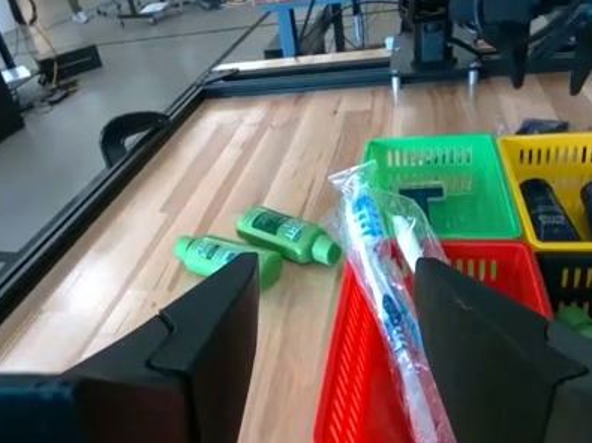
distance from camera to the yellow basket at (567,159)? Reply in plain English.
Looks like 414 millimetres.
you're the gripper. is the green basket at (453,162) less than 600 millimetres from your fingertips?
Yep
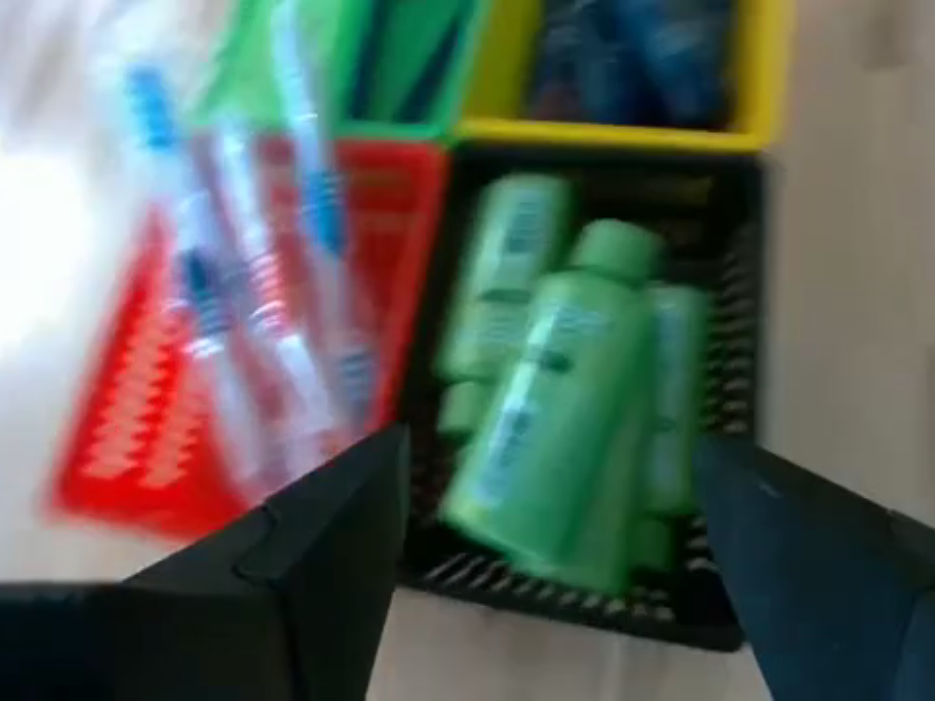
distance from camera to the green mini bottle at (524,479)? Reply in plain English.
Looks like 186 millimetres.
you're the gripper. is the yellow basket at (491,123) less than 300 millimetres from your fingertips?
Yep
